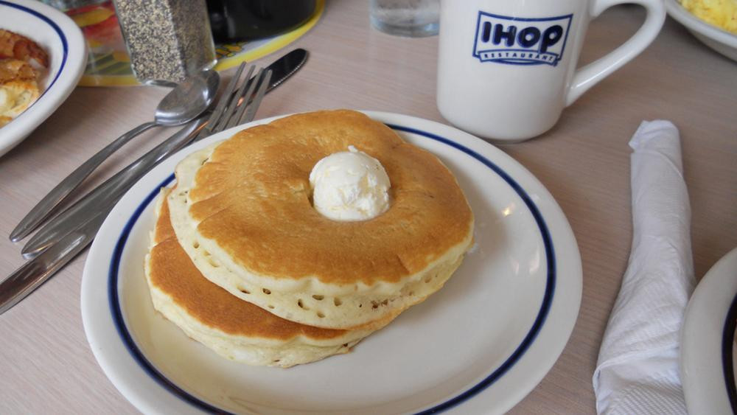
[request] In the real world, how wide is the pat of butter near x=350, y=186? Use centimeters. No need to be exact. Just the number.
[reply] 4
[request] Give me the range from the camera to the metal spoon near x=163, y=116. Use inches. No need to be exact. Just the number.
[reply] 18
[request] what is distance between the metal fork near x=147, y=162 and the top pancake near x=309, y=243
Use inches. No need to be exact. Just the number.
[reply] 6
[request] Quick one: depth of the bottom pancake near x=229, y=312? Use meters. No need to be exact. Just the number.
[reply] 0.33
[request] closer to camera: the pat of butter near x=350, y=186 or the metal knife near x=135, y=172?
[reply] pat of butter
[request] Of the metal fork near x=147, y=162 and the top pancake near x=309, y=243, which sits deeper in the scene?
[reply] metal fork
